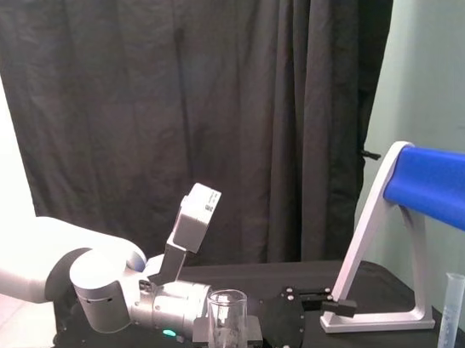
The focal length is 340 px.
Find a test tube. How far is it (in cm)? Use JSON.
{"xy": [227, 336], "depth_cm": 14.4}
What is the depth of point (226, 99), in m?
1.080
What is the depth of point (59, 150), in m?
1.239
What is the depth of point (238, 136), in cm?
109.2
